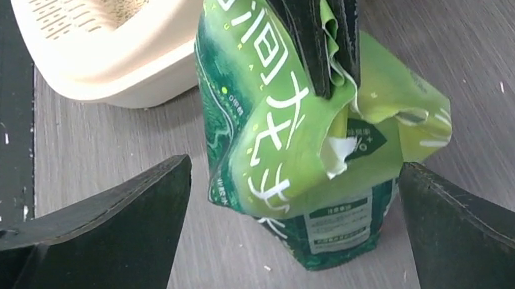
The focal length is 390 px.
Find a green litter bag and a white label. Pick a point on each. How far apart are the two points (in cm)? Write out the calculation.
Green litter bag: pixel (302, 162), depth ≈ 15.7 cm
White label: pixel (337, 227), depth ≈ 24.7 cm
Difference across the image ≈ 5.5 cm
Depth difference = 24.7 − 15.7 = 9.0 cm
Total distance = √(difference across the image² + depth difference²) = √(5.5² + 9.0²) = 10.5 cm
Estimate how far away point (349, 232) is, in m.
0.261
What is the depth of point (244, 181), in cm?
20.2
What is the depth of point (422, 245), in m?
0.122
